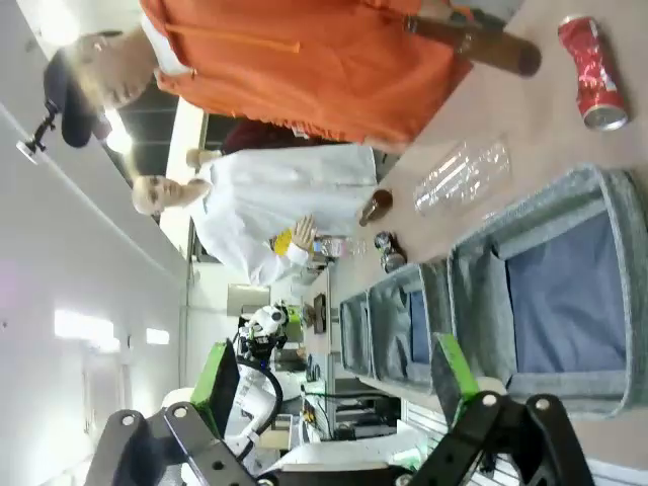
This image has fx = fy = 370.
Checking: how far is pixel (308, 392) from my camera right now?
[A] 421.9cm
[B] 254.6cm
B
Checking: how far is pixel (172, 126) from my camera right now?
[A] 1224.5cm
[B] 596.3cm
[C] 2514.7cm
B
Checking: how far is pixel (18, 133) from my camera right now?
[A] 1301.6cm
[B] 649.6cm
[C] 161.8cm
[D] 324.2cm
C
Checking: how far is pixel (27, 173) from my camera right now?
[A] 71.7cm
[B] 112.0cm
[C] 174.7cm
C
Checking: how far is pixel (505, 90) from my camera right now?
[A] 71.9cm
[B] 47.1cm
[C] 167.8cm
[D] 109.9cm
B
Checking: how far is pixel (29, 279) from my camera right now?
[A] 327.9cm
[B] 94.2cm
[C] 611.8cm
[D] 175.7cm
D
